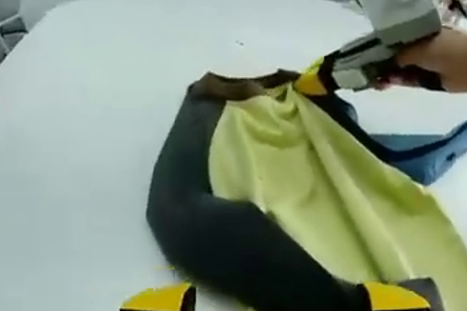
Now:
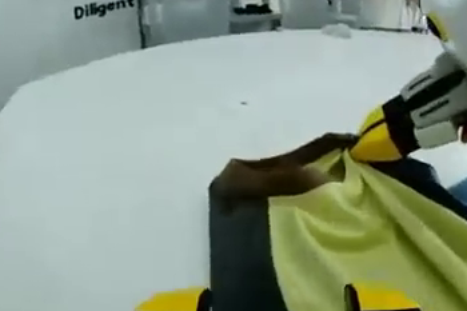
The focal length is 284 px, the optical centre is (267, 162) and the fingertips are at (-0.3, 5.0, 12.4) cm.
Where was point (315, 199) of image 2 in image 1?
[253, 105]
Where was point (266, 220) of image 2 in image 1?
[218, 114]
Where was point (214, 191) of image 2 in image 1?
[190, 91]
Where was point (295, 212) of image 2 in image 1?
[237, 111]
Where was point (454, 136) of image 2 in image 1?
[367, 83]
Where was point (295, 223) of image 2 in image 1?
[235, 117]
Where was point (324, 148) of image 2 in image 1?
[281, 81]
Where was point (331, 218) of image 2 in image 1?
[259, 118]
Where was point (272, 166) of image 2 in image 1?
[236, 82]
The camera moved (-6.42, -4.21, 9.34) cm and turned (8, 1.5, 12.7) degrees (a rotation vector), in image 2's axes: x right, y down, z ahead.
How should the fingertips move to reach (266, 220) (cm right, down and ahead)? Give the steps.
Match in image 1: (218, 114)
Lens distortion: small
Without the rotation = (218, 114) rotated by (-8, -1.5, -12.7) degrees = (206, 166)
Shift in x = 206 - 266 = -60 px
Pixels from centre = 206 - 267 = -61 px
Depth = (focal length · move right - pixels from centre · move ahead) / shift = (284 · (-6.42) - (-61) · 9.34) / (-60) = (-1823.28 - (-569.74)) / (-60) = -1253.54 / (-60) = 20.9 cm
Right of the camera = (x - centre x) · depth / focal length = (266 - 267) · 20.9 / 284 = -0.1 cm
Down from the camera = (y - centre y) · depth / focal length = (220 - 162) · 20.9 / 284 = 4.3 cm
Offset = (right, down, depth) - fingertips = (-0.1, 4.3, 20.9) - (-0.3, 5.0, 12.4) = (0.2, -0.7, 8.5) cm
If I closed now, would that point be between the fingertips? no
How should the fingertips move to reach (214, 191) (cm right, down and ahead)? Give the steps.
Match in image 1: (190, 91)
Lens distortion: too large to triangulate
Depth ≈ 22.5 cm
Right of the camera = (x - centre x) · depth / focal length = (214 - 267) · 22.5 / 284 = -4.2 cm
Down from the camera = (y - centre y) · depth / focal length = (191 - 162) · 22.5 / 284 = 2.3 cm
Offset = (right, down, depth) - fingertips = (-4.2, 2.3, 22.5) - (-0.3, 5.0, 12.4) = (-3.9, -2.7, 10.1) cm
If I closed now, would that point be between the fingertips? no
